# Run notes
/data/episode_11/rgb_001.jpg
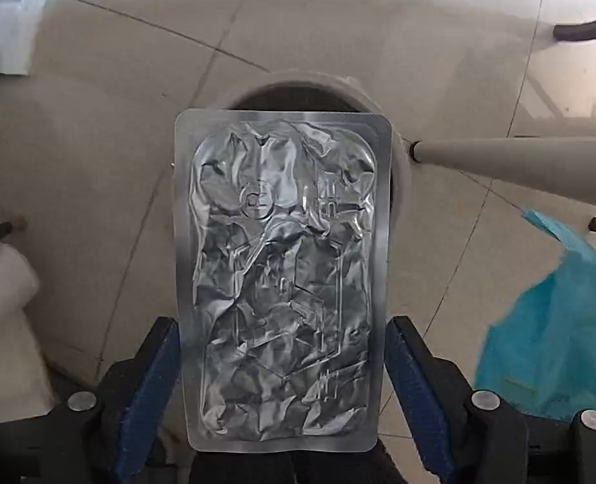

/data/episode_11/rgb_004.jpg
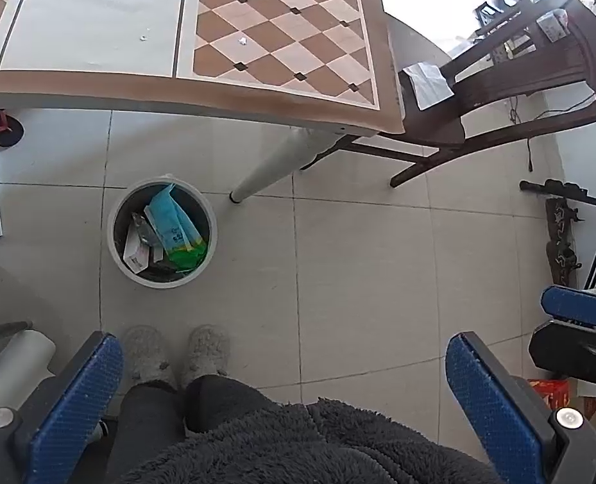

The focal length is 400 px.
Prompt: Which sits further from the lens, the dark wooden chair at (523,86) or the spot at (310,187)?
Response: spot at (310,187)

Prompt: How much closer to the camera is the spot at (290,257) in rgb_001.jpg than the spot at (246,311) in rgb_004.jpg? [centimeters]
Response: 95.5

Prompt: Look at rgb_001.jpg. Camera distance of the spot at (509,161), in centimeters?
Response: 41.4

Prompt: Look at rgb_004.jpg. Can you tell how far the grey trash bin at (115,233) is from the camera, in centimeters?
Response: 74.5

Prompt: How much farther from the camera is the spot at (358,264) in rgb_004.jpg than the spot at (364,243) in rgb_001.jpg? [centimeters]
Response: 112.1

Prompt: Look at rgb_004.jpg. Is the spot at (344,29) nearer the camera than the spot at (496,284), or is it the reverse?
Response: spot at (344,29)

